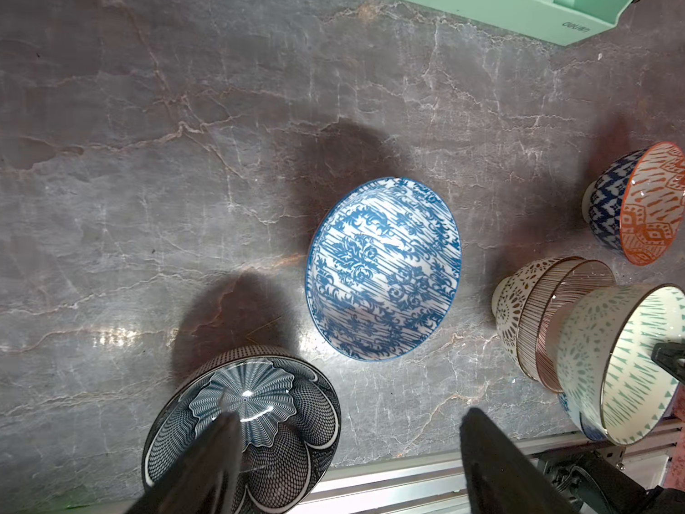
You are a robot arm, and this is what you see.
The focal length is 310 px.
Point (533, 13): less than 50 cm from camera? Yes.
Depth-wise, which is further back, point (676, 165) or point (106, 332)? point (676, 165)
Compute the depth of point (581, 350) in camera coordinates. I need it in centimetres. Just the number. 21
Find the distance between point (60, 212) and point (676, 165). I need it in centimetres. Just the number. 54
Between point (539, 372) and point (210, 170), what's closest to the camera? point (210, 170)
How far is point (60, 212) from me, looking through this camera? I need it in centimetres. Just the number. 18
